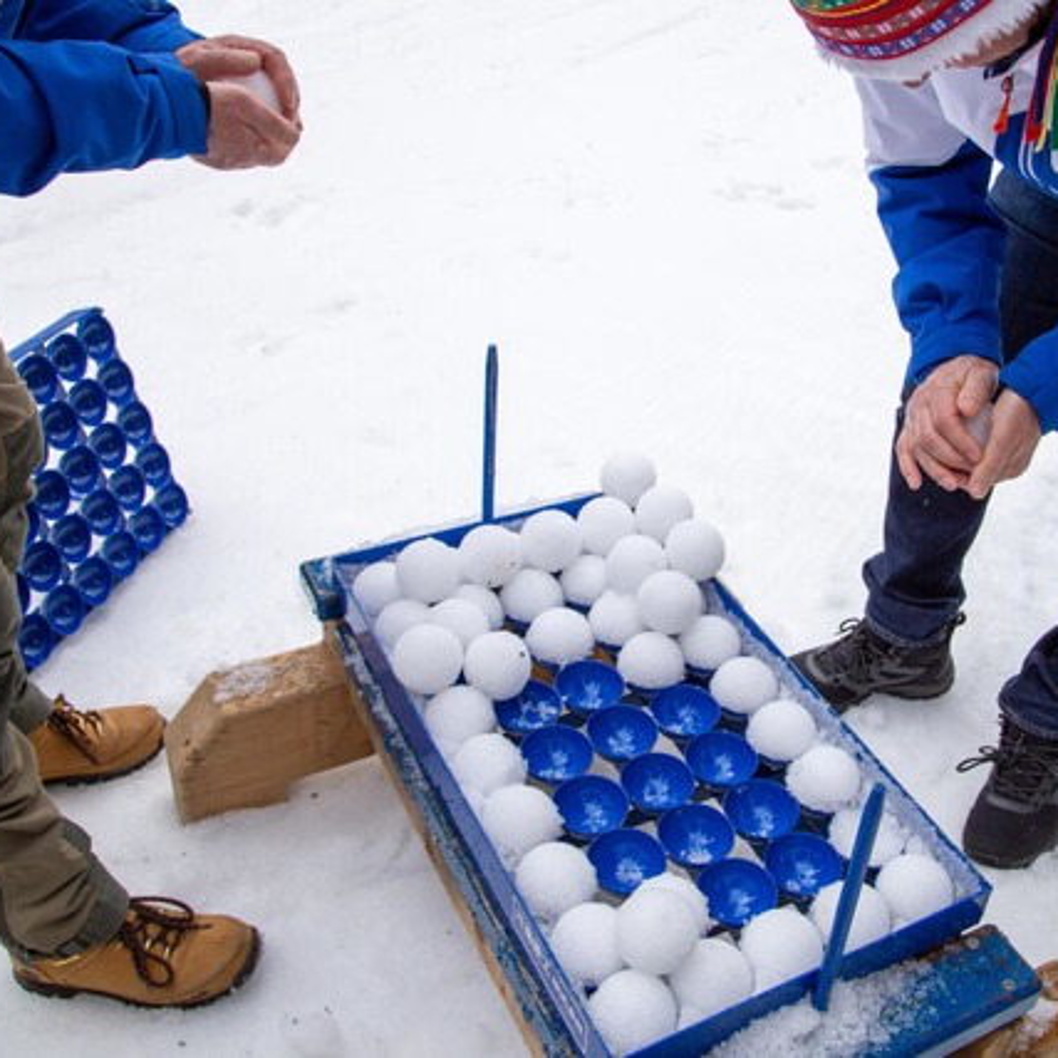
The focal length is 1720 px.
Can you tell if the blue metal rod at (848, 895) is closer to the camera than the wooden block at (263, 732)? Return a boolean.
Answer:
true
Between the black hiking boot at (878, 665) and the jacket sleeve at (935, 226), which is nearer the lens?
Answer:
The jacket sleeve is nearer the lens.
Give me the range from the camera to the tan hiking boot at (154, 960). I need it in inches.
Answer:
Around 81.3 inches.
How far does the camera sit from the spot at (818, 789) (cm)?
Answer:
Roughly 205.5 centimeters from the viewpoint.
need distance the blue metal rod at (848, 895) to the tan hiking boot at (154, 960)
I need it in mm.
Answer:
~866 millimeters
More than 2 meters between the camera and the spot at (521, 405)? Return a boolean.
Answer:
true
